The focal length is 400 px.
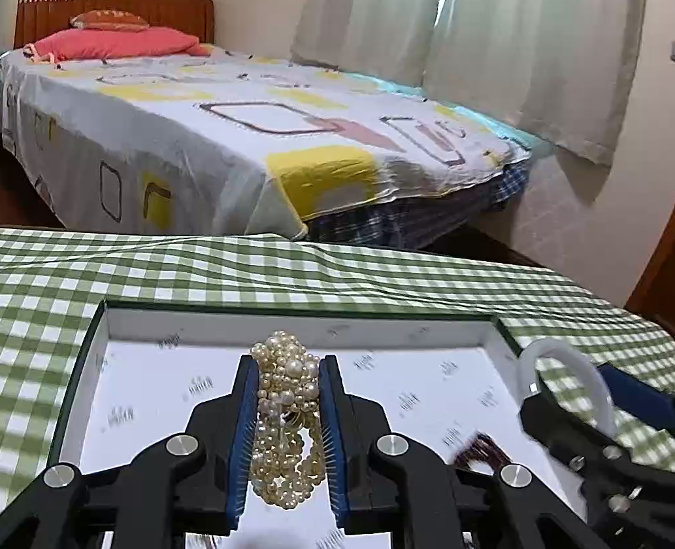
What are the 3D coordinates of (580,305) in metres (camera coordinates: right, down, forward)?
(0.369, 0.047, 0.528)

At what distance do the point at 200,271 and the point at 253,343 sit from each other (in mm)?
107

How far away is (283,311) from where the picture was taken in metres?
0.29

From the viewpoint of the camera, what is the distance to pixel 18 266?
0.29 metres

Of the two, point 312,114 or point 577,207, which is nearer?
point 312,114

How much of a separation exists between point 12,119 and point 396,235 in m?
1.49

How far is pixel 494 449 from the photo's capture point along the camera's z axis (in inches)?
9.77

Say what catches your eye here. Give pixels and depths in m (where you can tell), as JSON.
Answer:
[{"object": "white tray", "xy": [132, 410], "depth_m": 0.218}, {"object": "bangle", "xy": [567, 374]}]

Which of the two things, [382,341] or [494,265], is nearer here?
[382,341]

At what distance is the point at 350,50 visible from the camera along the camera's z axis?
173.4 cm

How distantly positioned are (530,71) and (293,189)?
4.445ft

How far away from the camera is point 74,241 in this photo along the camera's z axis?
15.26 inches

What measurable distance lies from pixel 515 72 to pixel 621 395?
61.88 inches

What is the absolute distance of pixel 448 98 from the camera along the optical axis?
1.60 m

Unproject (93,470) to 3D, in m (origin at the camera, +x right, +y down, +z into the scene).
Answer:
(-0.132, 0.111, 0.175)

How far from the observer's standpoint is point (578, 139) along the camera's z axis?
1322mm

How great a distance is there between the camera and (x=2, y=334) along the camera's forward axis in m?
0.23

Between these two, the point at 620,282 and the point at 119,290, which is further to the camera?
the point at 620,282
